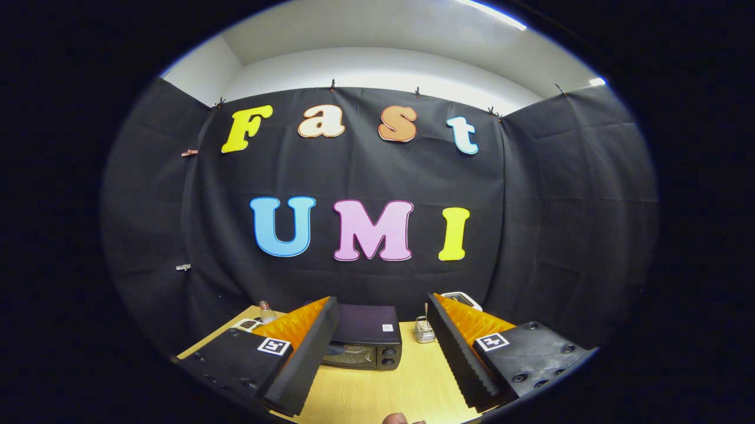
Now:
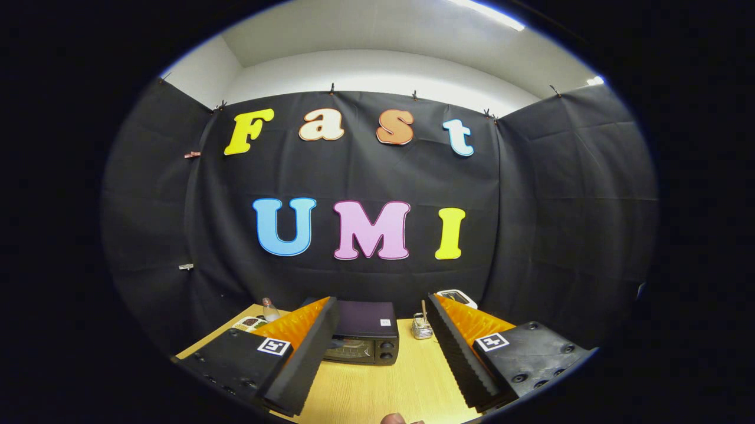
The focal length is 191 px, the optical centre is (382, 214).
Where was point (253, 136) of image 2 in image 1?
[251, 134]
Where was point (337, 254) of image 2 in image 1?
[337, 255]
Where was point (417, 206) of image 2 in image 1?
[421, 206]
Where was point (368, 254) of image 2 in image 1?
[369, 255]
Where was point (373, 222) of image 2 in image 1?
[374, 222]
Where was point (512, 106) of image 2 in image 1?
[516, 104]
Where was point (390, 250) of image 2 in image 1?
[392, 251]
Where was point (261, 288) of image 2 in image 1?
[259, 290]
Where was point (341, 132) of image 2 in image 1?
[341, 128]
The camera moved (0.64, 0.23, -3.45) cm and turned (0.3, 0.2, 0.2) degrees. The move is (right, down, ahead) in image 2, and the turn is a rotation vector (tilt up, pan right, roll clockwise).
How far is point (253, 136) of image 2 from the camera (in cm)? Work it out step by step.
Same point in image 1: (251, 134)
Lens distortion: too large to triangulate
Depth ≈ 78.2 cm
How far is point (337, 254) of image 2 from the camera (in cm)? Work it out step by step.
Same point in image 1: (337, 255)
Lens distortion: too large to triangulate
Depth ≈ 87.0 cm
